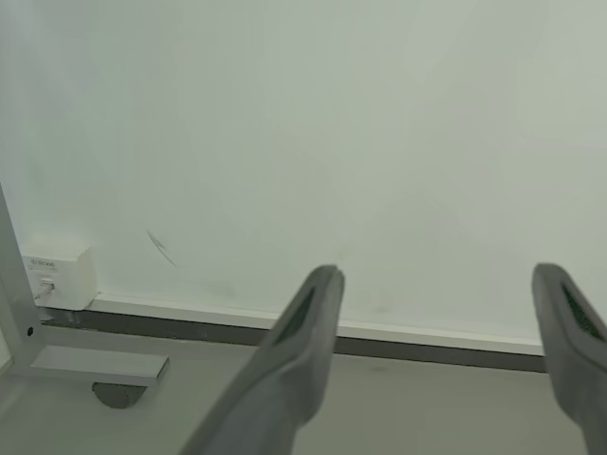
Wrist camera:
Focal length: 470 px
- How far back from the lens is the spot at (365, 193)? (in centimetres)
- Estimated at 66.4 cm.
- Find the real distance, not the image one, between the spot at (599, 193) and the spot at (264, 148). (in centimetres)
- Approximately 47.2 cm.
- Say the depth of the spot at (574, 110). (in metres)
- About 0.552 m from the camera.
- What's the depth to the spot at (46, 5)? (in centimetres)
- The spot at (46, 5) sits about 63.3 cm away.
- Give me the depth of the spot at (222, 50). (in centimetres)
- It's roughly 61.4 cm from the lens.
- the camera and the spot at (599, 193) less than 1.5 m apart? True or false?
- true
